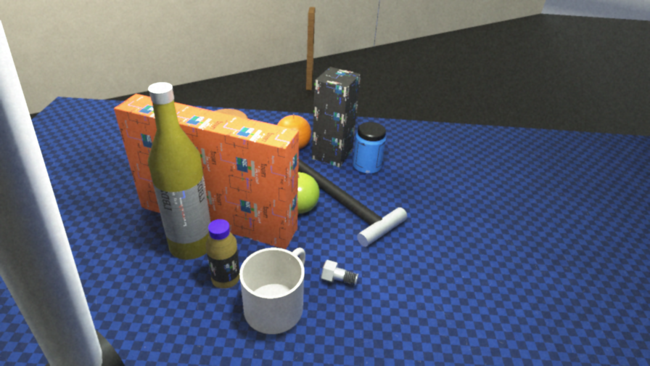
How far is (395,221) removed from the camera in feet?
2.673

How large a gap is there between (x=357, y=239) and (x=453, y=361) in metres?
0.266

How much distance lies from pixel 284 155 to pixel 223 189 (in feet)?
0.491

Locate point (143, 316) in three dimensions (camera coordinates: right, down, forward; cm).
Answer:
(-27.3, 20.0, 65.5)

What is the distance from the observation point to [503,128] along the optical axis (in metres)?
1.147

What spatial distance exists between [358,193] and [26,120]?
716mm

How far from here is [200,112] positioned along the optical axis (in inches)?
27.96

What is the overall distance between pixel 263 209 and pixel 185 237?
0.134 metres

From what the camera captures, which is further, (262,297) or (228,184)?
(228,184)

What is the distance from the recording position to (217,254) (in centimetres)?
65.2

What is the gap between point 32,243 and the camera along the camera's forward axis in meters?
0.276

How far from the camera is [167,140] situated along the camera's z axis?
0.617 meters

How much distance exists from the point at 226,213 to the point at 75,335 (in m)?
0.399

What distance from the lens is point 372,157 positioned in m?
0.929

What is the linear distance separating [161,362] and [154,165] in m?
0.275

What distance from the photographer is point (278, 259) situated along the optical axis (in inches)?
26.44

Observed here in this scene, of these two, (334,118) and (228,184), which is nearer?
(228,184)

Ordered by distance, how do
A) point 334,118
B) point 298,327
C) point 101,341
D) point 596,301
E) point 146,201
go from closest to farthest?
point 101,341 < point 298,327 < point 596,301 < point 146,201 < point 334,118

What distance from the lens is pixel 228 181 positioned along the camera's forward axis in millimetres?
719

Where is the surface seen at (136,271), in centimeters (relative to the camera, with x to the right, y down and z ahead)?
(-31.0, 14.7, 71.9)

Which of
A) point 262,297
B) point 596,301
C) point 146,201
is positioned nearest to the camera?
point 262,297

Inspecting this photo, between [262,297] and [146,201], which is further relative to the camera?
[146,201]

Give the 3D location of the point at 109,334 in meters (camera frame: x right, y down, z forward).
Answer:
(-0.310, 0.218, 0.629)
